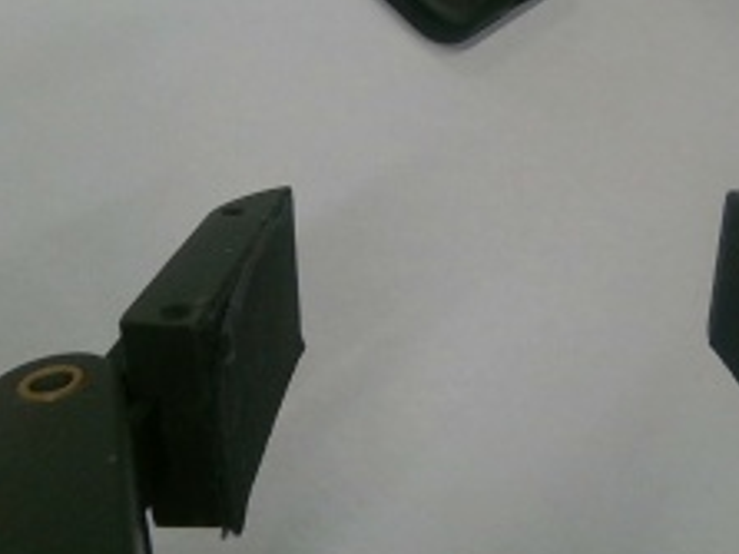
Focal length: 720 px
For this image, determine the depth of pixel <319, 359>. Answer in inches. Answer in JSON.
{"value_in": 6.6}

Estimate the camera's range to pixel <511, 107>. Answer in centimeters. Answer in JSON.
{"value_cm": 21.7}

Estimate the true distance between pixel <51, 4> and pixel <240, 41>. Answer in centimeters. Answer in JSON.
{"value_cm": 4.7}

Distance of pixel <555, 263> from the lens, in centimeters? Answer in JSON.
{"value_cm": 19.7}

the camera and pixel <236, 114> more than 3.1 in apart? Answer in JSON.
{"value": true}

